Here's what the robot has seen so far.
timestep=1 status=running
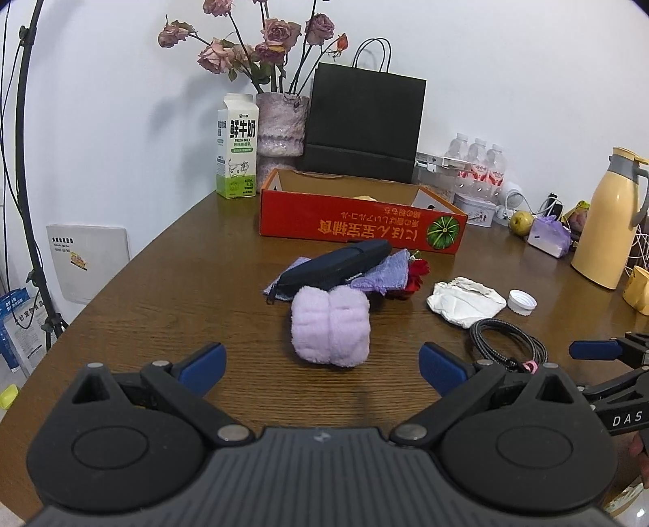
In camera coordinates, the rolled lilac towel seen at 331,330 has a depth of 20.3 centimeters.
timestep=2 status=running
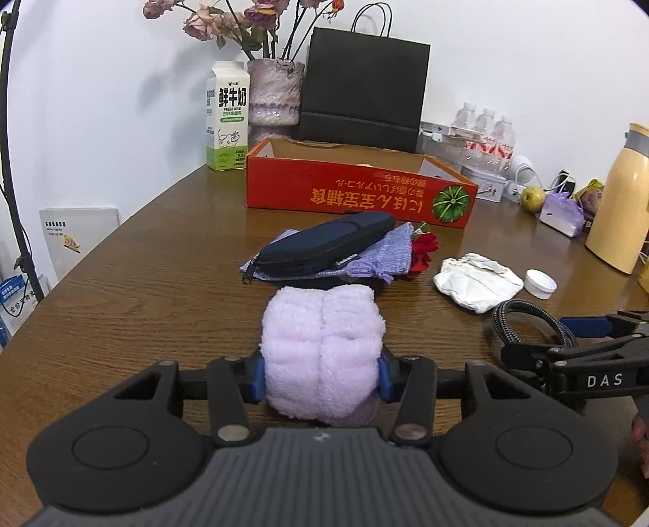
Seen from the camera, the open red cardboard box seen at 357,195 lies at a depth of 39.3 centimeters.
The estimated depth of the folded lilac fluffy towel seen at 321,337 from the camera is 12.3 centimeters.
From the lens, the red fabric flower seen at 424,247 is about 25.8 centimeters away.
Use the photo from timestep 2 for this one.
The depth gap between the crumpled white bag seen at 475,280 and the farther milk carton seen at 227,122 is 25.9 centimeters.
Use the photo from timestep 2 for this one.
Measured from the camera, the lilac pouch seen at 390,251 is 23.5 centimeters away.
